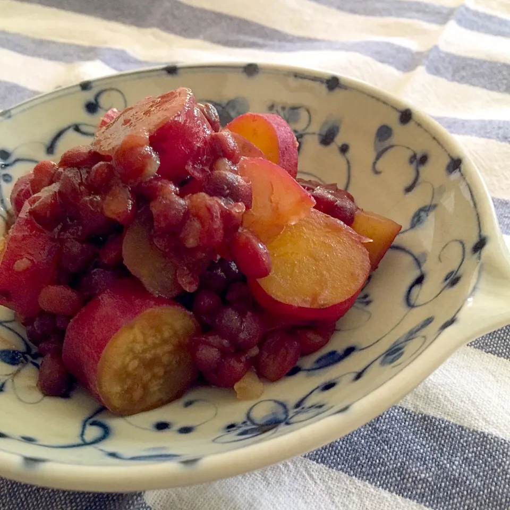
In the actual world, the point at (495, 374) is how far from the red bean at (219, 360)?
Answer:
6 cm
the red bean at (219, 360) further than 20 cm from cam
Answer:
no
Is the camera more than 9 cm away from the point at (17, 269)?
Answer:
yes
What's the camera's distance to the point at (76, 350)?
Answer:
16 cm
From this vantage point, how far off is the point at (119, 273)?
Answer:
16 cm
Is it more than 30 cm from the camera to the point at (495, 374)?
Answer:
no
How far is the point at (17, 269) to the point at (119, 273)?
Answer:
2 cm
